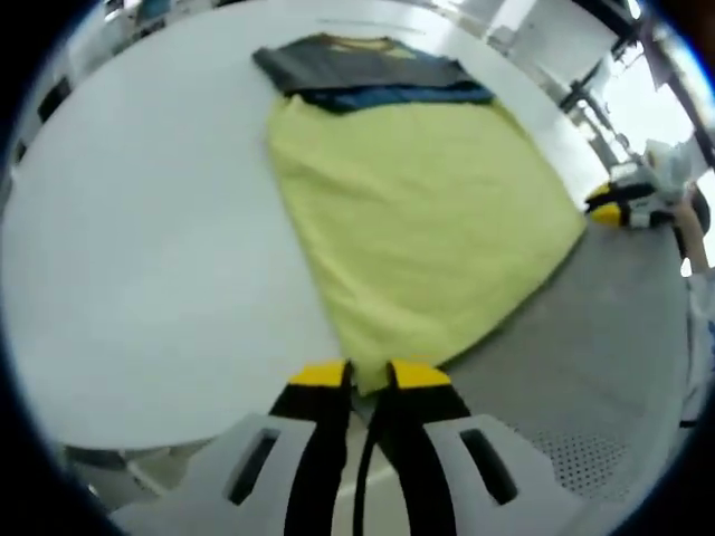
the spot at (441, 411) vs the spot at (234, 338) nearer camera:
the spot at (441, 411)
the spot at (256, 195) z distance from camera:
14.5 cm
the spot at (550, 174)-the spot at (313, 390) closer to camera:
the spot at (313, 390)
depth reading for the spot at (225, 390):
10.3 cm
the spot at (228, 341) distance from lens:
11.3 cm
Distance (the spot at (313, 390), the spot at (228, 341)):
6.4 cm
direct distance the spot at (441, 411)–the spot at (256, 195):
15.9 cm
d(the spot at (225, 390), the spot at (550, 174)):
42.4 cm
